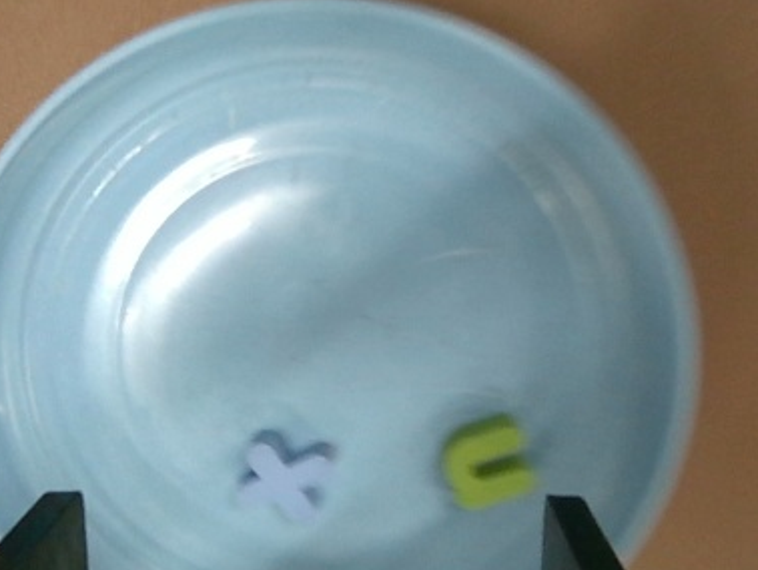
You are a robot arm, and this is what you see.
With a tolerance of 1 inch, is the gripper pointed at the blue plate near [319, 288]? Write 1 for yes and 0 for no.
0
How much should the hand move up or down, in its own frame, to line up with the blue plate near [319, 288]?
up by 1.8 inches
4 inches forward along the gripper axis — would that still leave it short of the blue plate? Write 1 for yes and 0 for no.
0
